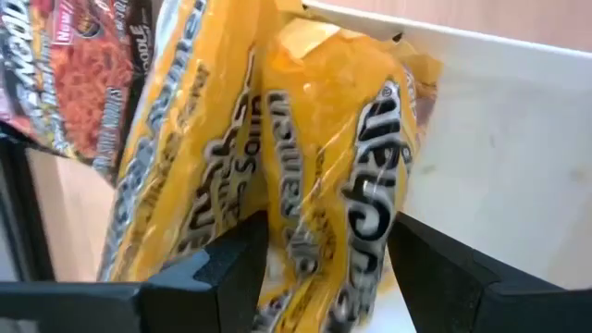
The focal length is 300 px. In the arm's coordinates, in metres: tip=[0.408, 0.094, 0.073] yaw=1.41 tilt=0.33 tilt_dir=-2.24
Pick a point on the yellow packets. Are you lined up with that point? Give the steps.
Yellow packets: at (305, 176)
Going straight down, the gripper lands at: (326, 221)
Error right in the picture ≈ -0.001 m
Error up in the picture ≈ 0.022 m
Picture right, in the arm's axes = (cos(yaw), sin(yaw)) = (cos(1.41), sin(1.41)) = (0.160, 0.987)
Picture up, in the arm's axes = (-sin(yaw), cos(yaw)) = (-0.987, 0.160)
Move = error right · picture right + error up · picture up = -0.001 · (0.160, 0.987) + 0.022 · (-0.987, 0.160) = (-0.022, 0.003) m
New position = tip + move = (0.408, 0.094) + (-0.022, 0.003) = (0.386, 0.097) m
Distance to move = √((-0.022)² + 0.003²) = 0.022 m
Lined up (within 0.02 m)? 0.022 ≥ 0.02, so no
